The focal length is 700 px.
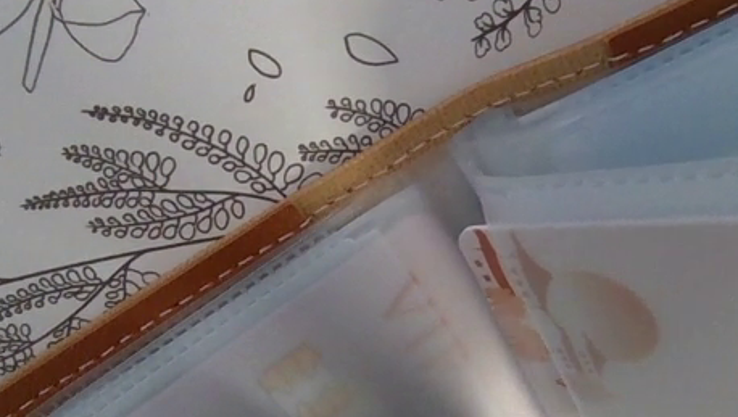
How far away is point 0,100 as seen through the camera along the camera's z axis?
3.20 inches

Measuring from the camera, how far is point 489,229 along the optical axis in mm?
89

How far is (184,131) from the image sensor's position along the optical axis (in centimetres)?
8.6

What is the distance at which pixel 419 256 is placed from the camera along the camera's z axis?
0.093 metres

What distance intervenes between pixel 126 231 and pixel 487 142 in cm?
4.7

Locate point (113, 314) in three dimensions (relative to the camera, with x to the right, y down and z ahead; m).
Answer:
(-0.033, 0.014, 0.090)

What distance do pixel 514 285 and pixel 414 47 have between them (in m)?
0.034

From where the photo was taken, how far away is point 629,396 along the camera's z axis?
3.48 inches

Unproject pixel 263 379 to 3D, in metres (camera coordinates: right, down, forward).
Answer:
(-0.014, 0.023, 0.094)

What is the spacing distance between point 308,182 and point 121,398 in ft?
0.123

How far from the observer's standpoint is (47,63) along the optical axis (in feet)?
0.266

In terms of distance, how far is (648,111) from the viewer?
83 millimetres

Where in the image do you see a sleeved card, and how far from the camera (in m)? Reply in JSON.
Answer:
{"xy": [348, 346], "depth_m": 0.094}

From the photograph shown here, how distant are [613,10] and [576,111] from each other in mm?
19

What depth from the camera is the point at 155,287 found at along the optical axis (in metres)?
0.090
